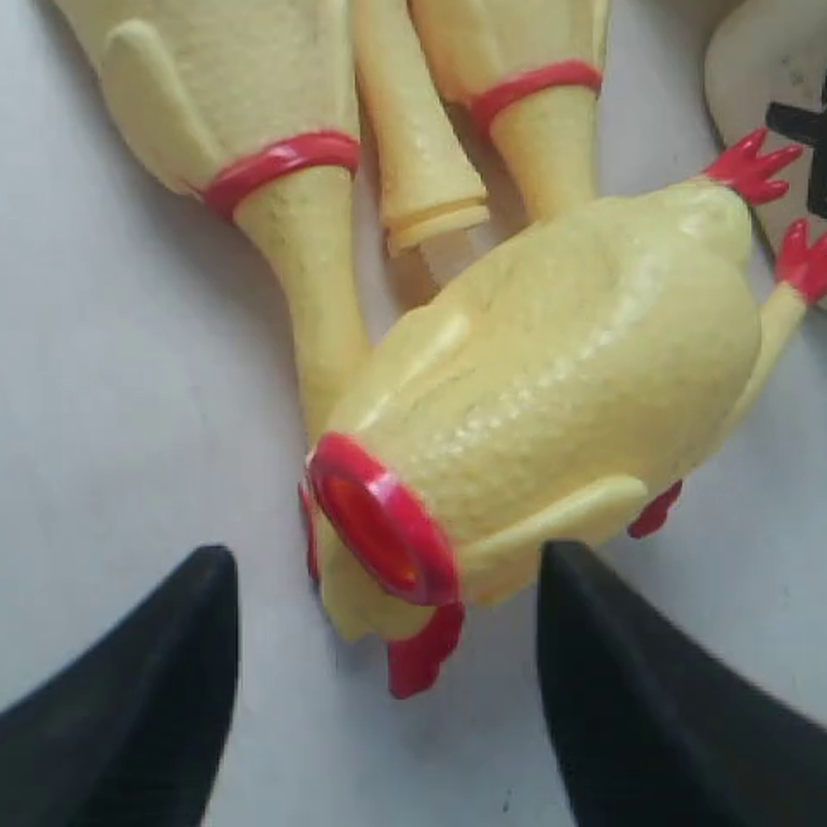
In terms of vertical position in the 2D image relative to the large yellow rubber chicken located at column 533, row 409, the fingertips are further down.
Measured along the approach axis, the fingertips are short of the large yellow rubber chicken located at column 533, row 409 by 7.7cm.
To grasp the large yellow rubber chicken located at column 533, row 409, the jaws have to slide right.
